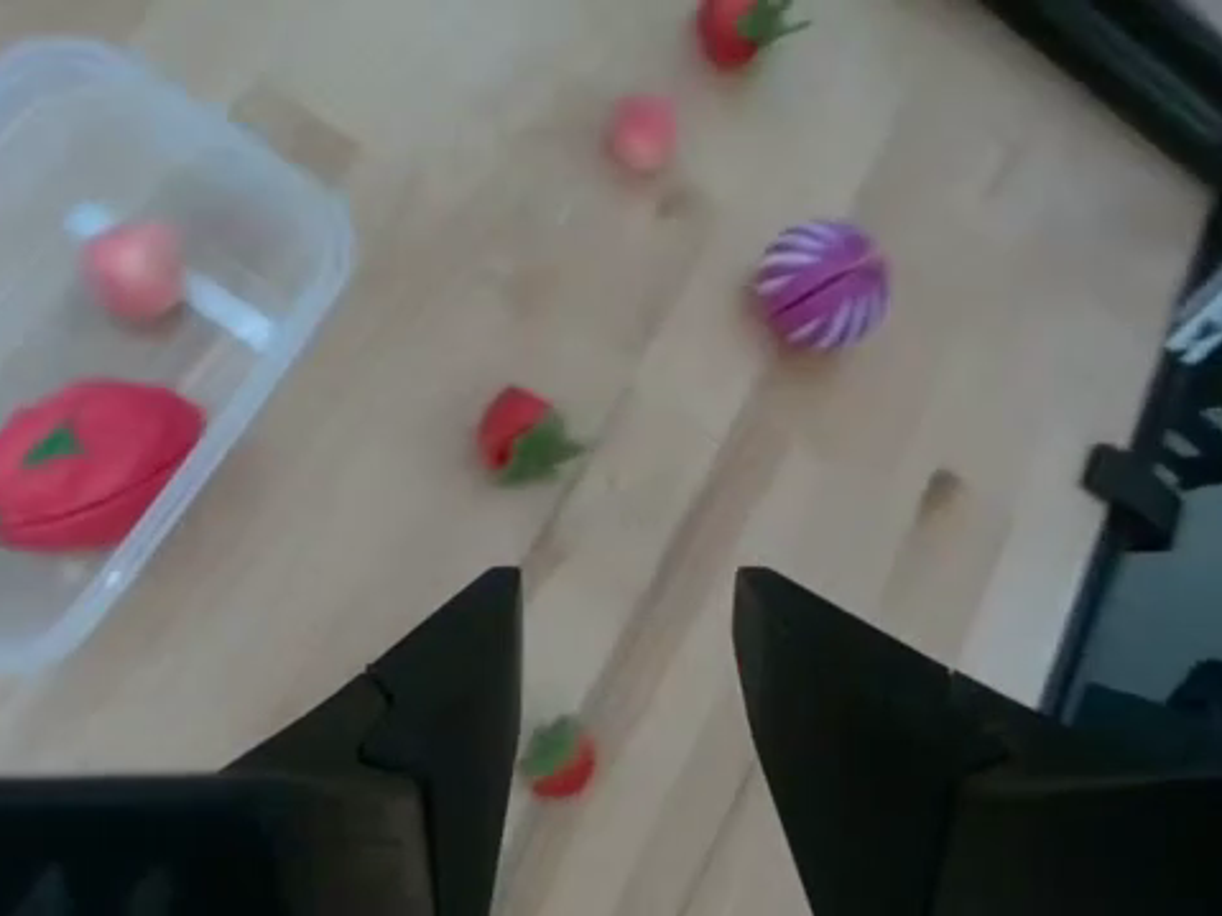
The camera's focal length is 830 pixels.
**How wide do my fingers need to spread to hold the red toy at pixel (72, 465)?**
~4.6 centimetres

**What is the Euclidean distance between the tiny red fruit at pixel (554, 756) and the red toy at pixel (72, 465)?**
~18.0 centimetres

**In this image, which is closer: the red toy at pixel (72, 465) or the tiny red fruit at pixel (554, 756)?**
The red toy

